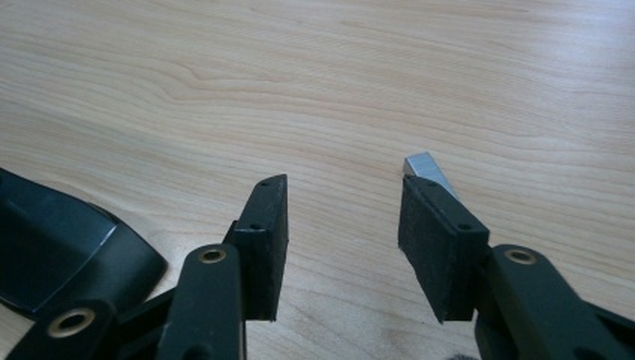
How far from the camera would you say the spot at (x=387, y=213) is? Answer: Approx. 15.5 cm
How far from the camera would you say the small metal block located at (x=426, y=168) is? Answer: Approx. 15.8 cm
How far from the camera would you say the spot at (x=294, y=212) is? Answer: Approx. 15.9 cm
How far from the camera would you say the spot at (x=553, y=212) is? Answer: Approx. 14.9 cm
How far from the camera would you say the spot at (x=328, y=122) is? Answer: Approx. 19.8 cm
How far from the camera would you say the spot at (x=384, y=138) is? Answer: Approx. 18.6 cm
